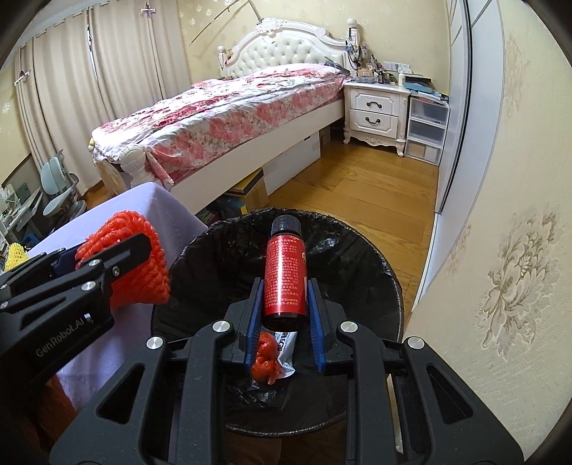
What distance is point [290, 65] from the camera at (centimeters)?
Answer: 161.9 centimeters
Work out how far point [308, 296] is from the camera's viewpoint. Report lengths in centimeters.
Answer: 10.6 centimeters
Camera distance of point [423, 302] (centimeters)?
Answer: 51.5 centimeters
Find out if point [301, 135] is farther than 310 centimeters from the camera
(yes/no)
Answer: no
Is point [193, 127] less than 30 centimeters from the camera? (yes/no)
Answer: no
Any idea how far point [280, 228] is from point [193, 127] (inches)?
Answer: 30.5 inches
